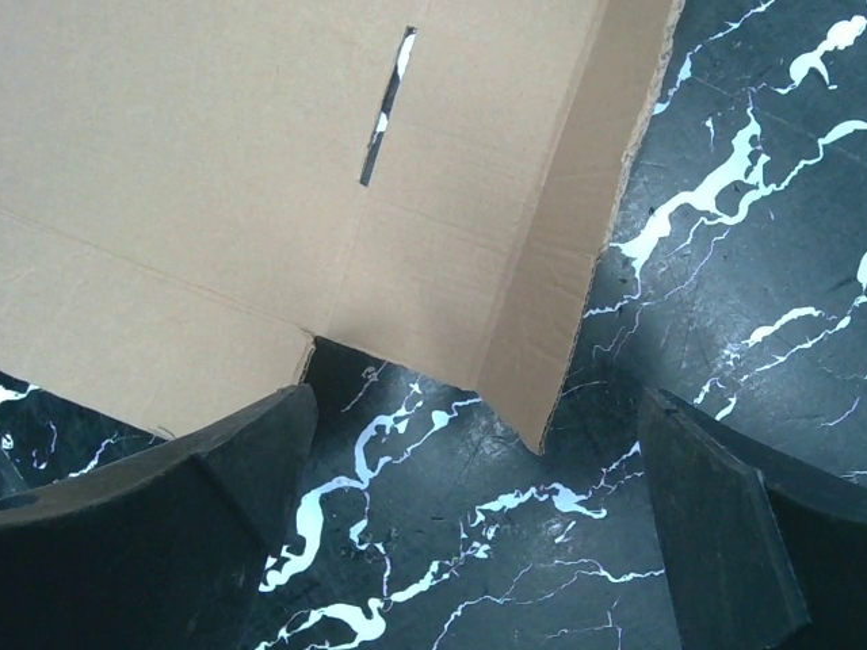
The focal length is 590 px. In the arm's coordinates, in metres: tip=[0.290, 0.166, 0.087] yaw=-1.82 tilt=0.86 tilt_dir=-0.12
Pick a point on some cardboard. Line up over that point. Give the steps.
Cardboard: at (164, 237)
Spot straight below the gripper: (500, 378)
Gap right in the image ≈ -0.139 m
Gap up in the image ≈ 0.053 m
Image right, in the arm's axes = (cos(yaw), sin(yaw)) = (cos(-1.82), sin(-1.82)) = (-0.247, -0.969)
Image up, in the arm's axes = (-sin(yaw), cos(yaw)) = (0.969, -0.247)
Move = gap right · image right + gap up · image up = -0.139 · (-0.247, -0.969) + 0.053 · (0.969, -0.247) = (0.086, 0.122) m
Goal = tip + move = (0.290, 0.166) + (0.086, 0.122) = (0.376, 0.288) m
Distance to move = √(0.086² + 0.122²) = 0.149 m
Lined up before the move (within 0.02 m)? 0.149 ≥ 0.02, so no
